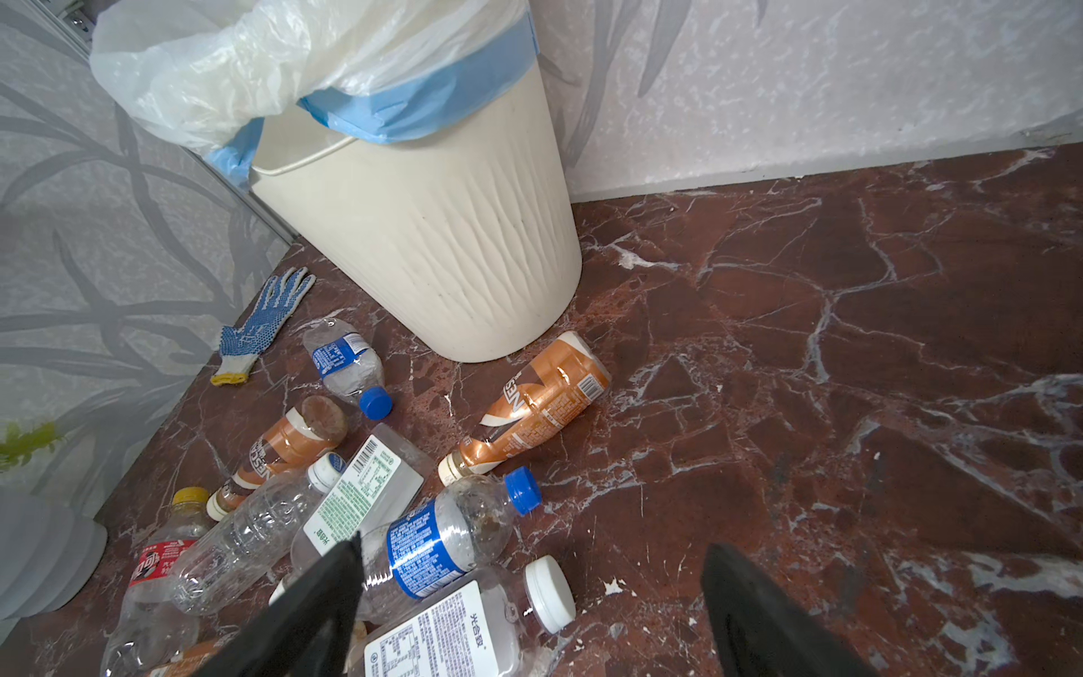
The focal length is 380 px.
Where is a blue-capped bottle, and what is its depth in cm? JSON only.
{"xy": [347, 363], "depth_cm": 44.2}
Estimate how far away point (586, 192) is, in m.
0.524
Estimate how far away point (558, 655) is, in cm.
26.0
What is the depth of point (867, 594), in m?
0.221
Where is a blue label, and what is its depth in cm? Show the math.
Location: (423, 565)
Endpoints: (391, 564), (442, 542)
Span in pixels = √((442 - 391)² + (564 - 542)²) = 56 px
Actual span ≈ 4.0 cm
Distance = focal length · actual span / span in pixels = 380 · 4.0 / 56 = 27.1 cm
